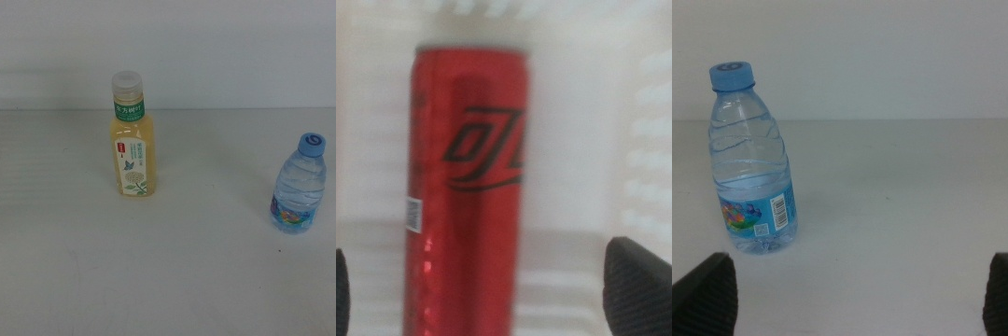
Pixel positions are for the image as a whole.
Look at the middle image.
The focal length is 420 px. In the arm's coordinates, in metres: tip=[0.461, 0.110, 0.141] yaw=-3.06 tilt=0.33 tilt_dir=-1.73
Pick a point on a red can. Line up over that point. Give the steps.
Red can: pixel (466, 187)
Where the gripper would land: (464, 235)
Gap right in the image ~ 0.001 m
Gap up in the image ~ 0.020 m
Image right, in the arm's axes = (cos(yaw), sin(yaw)) = (cos(-3.06), sin(-3.06)) = (-0.997, -0.082)
Image up, in the arm's axes = (-sin(yaw), cos(yaw)) = (0.082, -0.997)
Move = gap right * image right + gap up * image up = 0.001 * (-0.997, -0.082) + 0.020 * (0.082, -0.997) = (0.001, -0.020) m
Target = tip + move = (0.461, 0.110) + (0.001, -0.020) = (0.462, 0.090) m
Distance to move = sqrt(0.001**2 + (-0.020)**2) = 0.02002 m
Lined up to begin with (within 0.02 m)? 0.02002 >= 0.02, so no
